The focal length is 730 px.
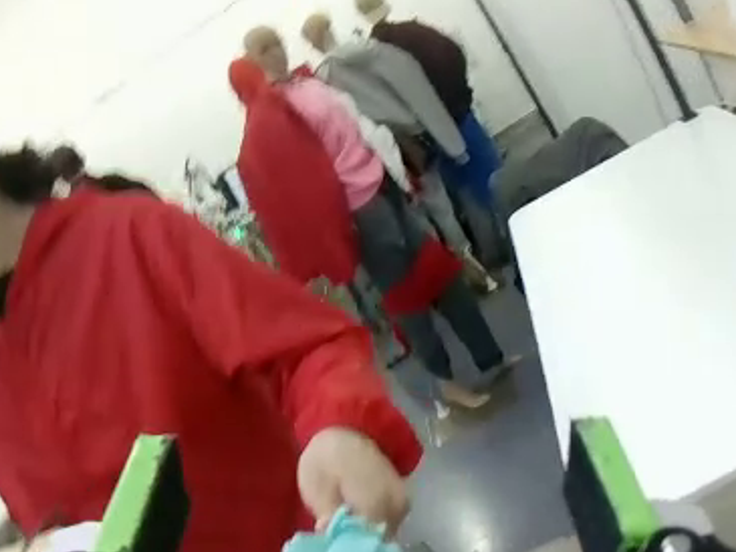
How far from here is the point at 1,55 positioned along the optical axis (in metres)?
5.342

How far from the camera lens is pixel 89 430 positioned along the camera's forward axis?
0.778 metres

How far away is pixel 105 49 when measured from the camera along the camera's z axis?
548.1 centimetres

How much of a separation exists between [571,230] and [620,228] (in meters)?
0.144

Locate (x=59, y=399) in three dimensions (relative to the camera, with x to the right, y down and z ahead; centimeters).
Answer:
(-35.2, 14.6, 77.6)

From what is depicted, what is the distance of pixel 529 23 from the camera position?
3.539 m

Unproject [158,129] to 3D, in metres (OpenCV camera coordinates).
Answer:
(-1.820, -1.259, 6.037)

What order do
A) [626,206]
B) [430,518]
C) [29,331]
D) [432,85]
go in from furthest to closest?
[432,85], [430,518], [626,206], [29,331]

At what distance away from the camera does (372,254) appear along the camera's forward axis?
258.7 centimetres

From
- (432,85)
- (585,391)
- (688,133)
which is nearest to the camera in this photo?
(585,391)

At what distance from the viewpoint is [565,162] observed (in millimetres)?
2373

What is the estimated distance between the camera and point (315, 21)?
10.776ft

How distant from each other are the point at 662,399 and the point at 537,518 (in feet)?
4.494

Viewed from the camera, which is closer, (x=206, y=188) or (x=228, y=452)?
(x=228, y=452)

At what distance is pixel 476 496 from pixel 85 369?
1.808 m

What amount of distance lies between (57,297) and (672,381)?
2.449ft

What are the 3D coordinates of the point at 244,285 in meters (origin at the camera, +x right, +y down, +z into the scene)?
(-0.134, 0.011, 0.787)

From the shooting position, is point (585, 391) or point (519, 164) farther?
point (519, 164)

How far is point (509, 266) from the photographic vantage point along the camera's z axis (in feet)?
12.225

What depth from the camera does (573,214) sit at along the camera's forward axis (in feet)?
5.030

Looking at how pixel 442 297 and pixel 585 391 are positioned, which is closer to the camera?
pixel 585 391

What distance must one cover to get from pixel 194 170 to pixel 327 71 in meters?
2.459

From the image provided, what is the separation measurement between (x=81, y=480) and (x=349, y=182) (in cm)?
183.5
